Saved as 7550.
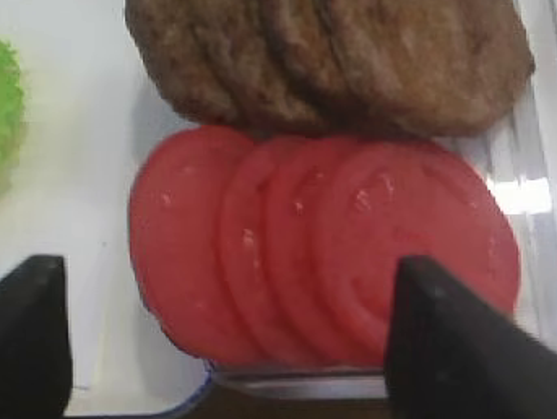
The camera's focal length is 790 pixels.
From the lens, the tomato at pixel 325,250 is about 11 inches away.
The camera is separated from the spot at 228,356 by 11 inches.
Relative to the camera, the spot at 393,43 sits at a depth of 11 inches.
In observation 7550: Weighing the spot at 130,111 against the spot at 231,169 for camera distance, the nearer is the spot at 231,169.
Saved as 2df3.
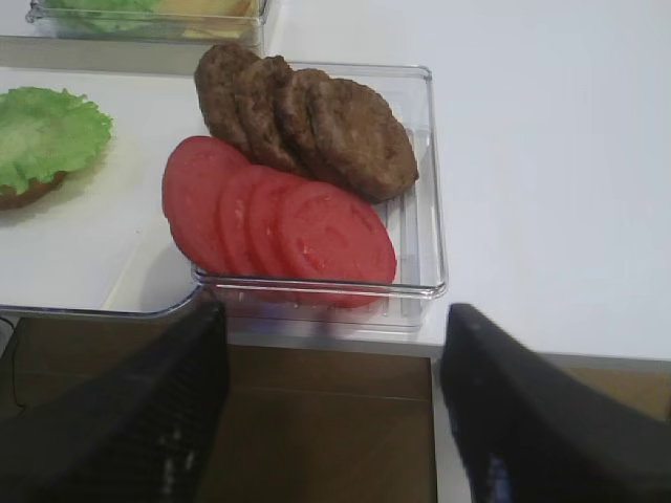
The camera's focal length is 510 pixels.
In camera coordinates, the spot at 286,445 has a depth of 41 inches.
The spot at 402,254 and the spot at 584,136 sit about 7 inches from each other.
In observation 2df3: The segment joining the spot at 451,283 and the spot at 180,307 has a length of 6 inches.
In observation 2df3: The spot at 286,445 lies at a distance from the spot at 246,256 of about 34 inches.
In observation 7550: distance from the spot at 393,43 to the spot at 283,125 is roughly 2 inches
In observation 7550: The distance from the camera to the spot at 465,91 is 11 inches.
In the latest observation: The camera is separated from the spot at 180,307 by 11 inches.
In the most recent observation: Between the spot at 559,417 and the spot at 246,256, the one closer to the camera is the spot at 559,417.
